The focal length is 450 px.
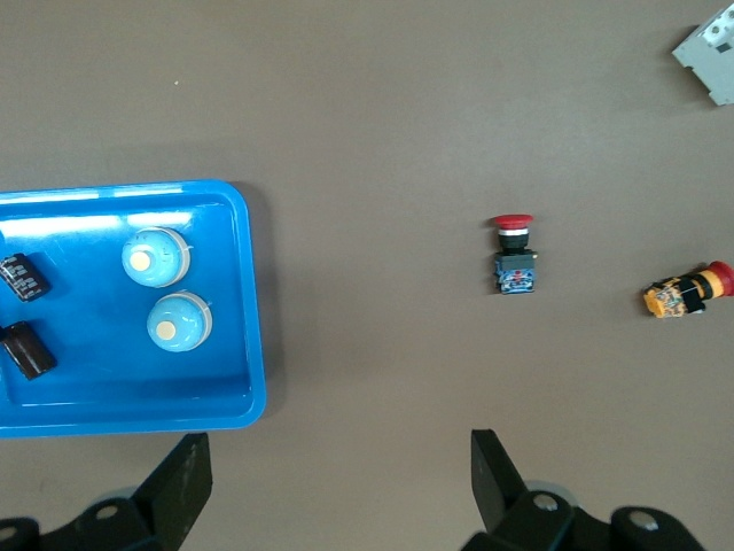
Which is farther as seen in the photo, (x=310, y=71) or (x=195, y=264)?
(x=195, y=264)

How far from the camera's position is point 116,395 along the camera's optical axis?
50.5cm

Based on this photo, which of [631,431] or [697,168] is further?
[631,431]

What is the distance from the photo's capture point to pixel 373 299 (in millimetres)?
481

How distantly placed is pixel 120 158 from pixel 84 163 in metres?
0.041

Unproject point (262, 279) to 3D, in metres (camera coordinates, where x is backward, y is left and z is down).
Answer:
(-0.481, 0.117, 0.002)

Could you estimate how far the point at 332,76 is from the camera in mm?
448

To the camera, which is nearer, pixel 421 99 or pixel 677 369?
pixel 421 99

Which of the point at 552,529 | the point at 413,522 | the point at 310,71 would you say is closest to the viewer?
the point at 552,529

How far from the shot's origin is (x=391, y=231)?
469 millimetres

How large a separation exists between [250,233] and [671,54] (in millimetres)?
454

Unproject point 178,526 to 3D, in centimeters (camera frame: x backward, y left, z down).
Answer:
(-12.3, 5.4, 7.0)

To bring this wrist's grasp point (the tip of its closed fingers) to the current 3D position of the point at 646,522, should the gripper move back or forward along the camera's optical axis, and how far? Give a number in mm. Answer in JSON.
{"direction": "back", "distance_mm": 71}

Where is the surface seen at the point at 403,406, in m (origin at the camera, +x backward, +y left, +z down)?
(-0.498, -0.037, 0.145)

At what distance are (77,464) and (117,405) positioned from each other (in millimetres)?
102

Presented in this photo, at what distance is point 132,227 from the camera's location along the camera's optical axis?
47.4 cm

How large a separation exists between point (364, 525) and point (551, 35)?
0.572 m

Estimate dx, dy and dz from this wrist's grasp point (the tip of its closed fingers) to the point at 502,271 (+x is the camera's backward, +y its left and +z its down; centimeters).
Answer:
(-28.0, -14.4, -6.6)

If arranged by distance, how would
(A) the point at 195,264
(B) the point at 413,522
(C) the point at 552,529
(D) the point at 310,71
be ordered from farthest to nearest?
(B) the point at 413,522 > (A) the point at 195,264 > (D) the point at 310,71 > (C) the point at 552,529

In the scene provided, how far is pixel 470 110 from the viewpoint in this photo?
1.472 ft

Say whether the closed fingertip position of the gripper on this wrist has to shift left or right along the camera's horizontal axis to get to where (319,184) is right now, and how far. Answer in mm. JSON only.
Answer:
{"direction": "left", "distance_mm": 42}

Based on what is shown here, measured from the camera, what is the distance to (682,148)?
0.448 metres

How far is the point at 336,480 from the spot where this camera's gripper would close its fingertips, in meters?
0.393

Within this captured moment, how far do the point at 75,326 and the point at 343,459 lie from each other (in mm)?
338

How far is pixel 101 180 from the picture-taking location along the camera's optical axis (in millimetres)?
470

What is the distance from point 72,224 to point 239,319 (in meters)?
0.206

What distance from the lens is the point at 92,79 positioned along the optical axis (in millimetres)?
454
